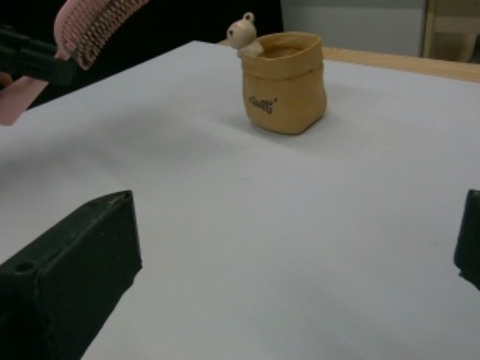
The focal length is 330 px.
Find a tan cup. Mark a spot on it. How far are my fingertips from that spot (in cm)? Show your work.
Where the fingertips would meet: at (291, 204), depth ≈ 11.2 cm
Tan cup: at (284, 83), depth ≈ 28.2 cm
Ahead = object depth - fingertip depth = 28.2 - 11.2 = 17.0 cm
Right of the fingertips ≈ 0.7 cm
Down from the fingertips ≈ -9.3 cm
Straight-line distance = √(ahead² + right² + down²) = √(17.0² + 0.7² + (-9.3)²) = 19.4 cm
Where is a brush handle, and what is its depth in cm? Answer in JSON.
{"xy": [9, 102], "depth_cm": 31.2}
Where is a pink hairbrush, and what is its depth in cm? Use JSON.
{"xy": [89, 18], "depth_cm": 28.2}
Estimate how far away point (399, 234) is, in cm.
20.3
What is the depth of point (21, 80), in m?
0.310
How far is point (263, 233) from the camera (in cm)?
22.5
